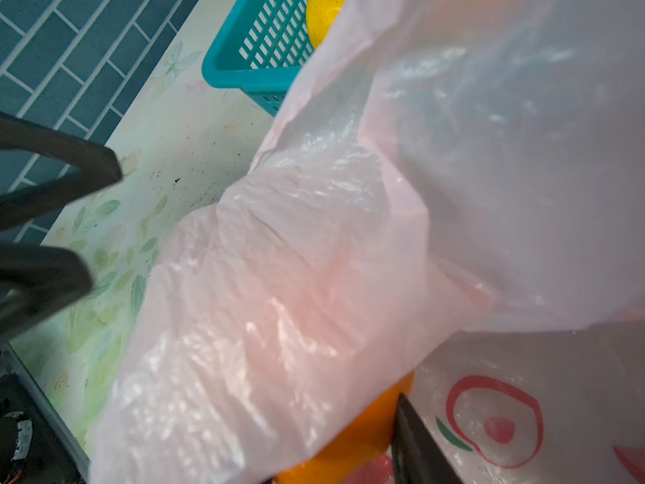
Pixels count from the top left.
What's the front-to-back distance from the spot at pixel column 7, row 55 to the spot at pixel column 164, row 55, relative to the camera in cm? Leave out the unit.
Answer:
11.7
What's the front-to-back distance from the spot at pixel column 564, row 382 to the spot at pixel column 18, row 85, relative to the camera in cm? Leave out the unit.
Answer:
30.5
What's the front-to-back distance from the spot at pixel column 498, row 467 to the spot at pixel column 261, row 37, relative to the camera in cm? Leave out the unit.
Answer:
12.0
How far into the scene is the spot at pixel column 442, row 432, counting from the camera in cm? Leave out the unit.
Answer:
16.7
